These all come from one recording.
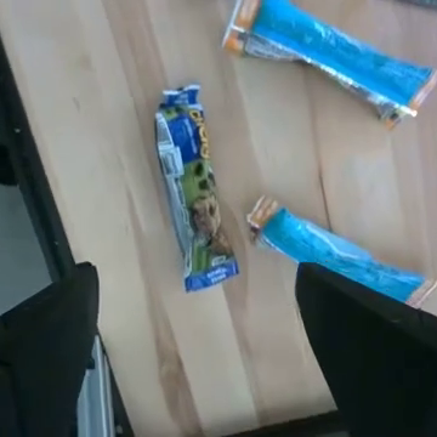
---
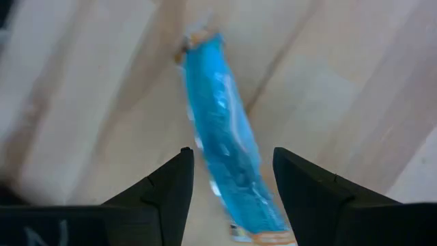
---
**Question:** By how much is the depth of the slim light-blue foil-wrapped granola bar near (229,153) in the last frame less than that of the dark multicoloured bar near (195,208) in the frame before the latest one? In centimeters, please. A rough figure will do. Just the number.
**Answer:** 13

